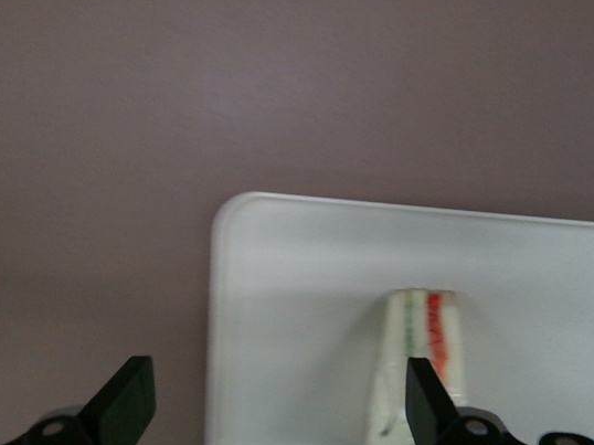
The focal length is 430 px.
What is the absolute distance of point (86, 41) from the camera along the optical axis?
32.0cm

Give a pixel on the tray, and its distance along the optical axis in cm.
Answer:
(292, 287), 33.8 cm

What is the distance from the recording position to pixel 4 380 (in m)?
0.38

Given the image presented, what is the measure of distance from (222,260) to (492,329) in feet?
0.72

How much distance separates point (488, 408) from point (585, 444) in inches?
11.08

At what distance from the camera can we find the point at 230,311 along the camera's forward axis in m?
0.35

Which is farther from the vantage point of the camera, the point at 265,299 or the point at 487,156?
the point at 265,299

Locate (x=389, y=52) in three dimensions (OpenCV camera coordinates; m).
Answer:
(0.066, -0.121, 0.302)

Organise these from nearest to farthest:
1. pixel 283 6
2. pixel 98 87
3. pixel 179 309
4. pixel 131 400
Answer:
pixel 131 400 < pixel 283 6 < pixel 98 87 < pixel 179 309

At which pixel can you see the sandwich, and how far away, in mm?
[396, 377], 300 mm

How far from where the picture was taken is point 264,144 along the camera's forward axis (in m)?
0.32

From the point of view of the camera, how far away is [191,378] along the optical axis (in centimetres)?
36.1

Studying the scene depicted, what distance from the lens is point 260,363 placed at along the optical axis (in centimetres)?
35.2

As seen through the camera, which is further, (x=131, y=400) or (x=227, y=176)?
(x=227, y=176)

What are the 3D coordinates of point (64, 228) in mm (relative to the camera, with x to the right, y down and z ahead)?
(-185, 4, 347)

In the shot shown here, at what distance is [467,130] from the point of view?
0.31 m

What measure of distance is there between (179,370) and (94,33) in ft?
0.89

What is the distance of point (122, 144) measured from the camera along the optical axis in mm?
331

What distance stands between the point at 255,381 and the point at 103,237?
0.17m
